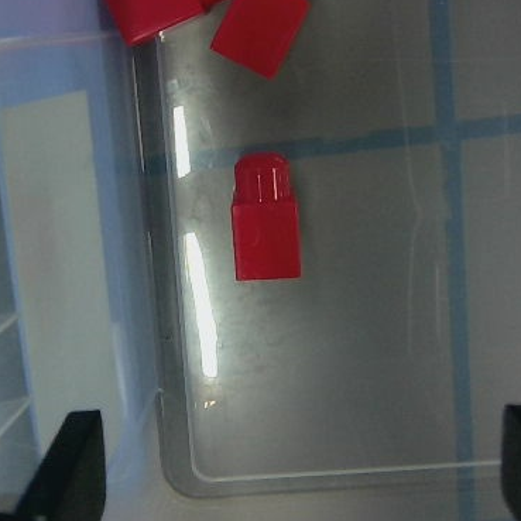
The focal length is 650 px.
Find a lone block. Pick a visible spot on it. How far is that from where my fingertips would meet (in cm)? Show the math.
Where the fingertips would meet: at (298, 422), depth ≈ 16.0 cm
Lone block: at (266, 218), depth ≈ 29.9 cm
Forward = object depth - fingertip depth = 29.9 - 16.0 = 13.9 cm
Right of the fingertips ≈ -0.4 cm
Down from the fingertips ≈ -4.4 cm
Total distance = sqrt(forward^2 + right^2 + down^2) = sqrt(13.9^2 + (-0.4)^2 + (-4.4)^2) = 14.6 cm
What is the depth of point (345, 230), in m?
0.341
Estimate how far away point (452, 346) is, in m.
0.354
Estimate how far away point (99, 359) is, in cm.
26.4
